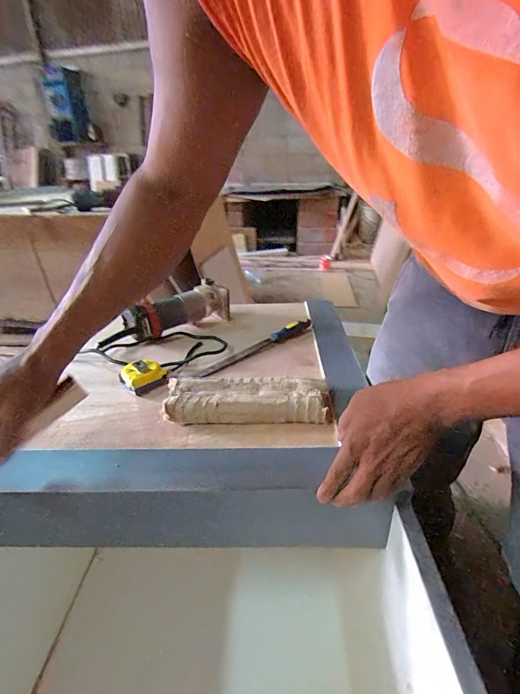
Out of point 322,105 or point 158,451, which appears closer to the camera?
point 322,105

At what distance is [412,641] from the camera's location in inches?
14.91

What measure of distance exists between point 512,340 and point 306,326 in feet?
1.422

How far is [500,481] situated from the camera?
1.187 metres

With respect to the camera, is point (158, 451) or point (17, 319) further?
point (17, 319)

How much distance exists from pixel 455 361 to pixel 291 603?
0.717 metres

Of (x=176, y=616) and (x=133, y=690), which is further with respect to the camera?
(x=176, y=616)

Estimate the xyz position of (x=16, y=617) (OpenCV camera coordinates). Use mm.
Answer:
(-487, 540, 727)

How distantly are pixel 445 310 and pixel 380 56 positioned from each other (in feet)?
1.147

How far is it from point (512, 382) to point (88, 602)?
39.01 inches

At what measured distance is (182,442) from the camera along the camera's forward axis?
0.498 meters

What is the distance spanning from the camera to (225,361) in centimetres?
68.6

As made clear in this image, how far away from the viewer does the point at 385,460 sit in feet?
1.222

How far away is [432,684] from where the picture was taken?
345 millimetres

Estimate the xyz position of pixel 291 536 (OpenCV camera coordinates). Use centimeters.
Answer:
(4.0, 24.4, 46.8)

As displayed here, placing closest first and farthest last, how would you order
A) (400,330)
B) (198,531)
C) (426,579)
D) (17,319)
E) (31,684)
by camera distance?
(426,579) → (198,531) → (400,330) → (31,684) → (17,319)

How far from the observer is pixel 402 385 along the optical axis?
369 millimetres

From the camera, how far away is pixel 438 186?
21.9 centimetres

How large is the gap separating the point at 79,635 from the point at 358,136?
41.73 inches

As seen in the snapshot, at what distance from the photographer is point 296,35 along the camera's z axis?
20.8 cm

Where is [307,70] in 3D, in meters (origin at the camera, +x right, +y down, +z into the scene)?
(0.028, -0.166, 0.218)

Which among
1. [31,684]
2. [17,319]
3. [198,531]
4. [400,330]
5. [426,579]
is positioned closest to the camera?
[426,579]

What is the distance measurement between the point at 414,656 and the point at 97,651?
733mm
